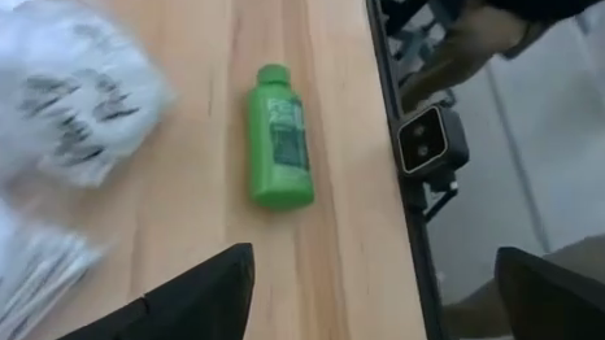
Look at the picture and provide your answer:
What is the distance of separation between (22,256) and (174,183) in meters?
0.085

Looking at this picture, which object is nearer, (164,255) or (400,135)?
(164,255)

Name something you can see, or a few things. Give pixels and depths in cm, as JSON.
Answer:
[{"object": "bottle", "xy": [279, 135], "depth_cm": 25.5}]

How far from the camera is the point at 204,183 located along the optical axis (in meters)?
0.247

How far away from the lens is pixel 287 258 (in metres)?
0.251

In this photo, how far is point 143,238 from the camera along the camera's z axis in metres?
0.217

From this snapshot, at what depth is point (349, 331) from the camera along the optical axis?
24.8 centimetres

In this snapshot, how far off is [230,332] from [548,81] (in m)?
2.885

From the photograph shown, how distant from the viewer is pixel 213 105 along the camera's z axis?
10.88 inches

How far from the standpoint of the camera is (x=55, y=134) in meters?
0.173

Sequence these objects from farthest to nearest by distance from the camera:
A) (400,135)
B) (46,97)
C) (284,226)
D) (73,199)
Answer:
(400,135), (284,226), (73,199), (46,97)

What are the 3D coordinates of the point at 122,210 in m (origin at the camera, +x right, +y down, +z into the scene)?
(-0.090, 0.021, 0.218)

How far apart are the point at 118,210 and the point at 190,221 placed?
0.116 feet

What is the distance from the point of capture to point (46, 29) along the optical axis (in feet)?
0.597

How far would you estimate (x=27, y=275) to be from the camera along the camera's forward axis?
165 millimetres

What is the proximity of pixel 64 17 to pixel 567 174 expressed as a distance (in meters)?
2.415

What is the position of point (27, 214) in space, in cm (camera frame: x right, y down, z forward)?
(-11.2, 1.9, 18.0)

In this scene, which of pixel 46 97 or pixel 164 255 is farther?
pixel 164 255
